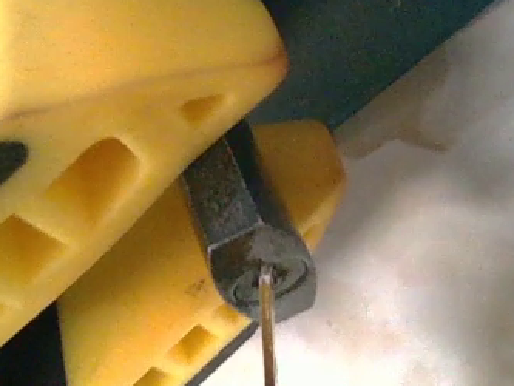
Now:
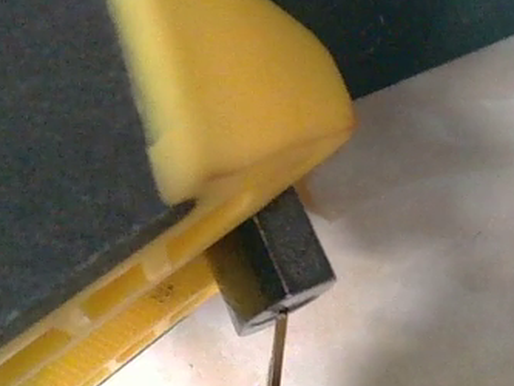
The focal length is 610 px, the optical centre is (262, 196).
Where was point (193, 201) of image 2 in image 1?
moved
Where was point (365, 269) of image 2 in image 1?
[483, 192]
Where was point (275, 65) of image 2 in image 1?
moved
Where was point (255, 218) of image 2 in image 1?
moved
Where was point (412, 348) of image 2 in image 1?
out of view
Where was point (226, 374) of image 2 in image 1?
[361, 322]
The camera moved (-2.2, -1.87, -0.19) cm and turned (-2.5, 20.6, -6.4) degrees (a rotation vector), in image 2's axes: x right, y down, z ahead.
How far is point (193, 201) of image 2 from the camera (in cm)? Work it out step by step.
In image 1: it moved, so can't triangulate
Depth by eye ≈ 6.0 cm
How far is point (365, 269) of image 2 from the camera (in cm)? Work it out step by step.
In image 1: (483, 192)
Lens distortion: small
With the camera's turn undone = (483, 192) rotated by (2.5, -20.6, 6.4) degrees = (256, 177)
Parallax in x = 256 − 365 = -109 px
Pixels from centre = 256 − 262 = -6 px
Depth = (focal length × move right − pixels from centre × move ahead) ÷ parallax = (610 × (-2.2) − (-6) × (-0.19)) ÷ (-109) = (-1342 − 1.14) ÷ (-109) = -1343.14 ÷ (-109) = 12.3 cm
